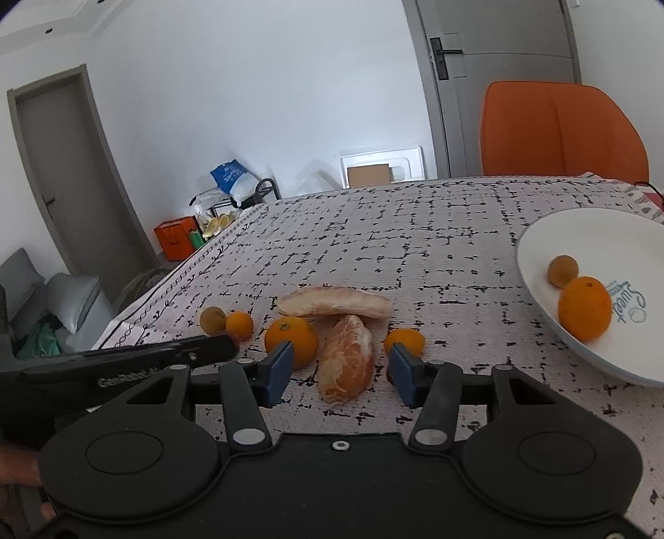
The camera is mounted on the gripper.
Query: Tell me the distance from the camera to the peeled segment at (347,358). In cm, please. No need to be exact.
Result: 19
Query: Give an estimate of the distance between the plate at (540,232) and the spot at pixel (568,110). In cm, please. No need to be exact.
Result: 60
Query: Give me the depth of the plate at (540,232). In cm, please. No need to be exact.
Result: 22
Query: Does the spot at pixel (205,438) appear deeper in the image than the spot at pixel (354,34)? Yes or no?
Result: no
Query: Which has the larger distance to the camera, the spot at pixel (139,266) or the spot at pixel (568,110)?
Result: spot at pixel (139,266)
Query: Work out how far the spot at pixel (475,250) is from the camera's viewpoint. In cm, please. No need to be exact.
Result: 27
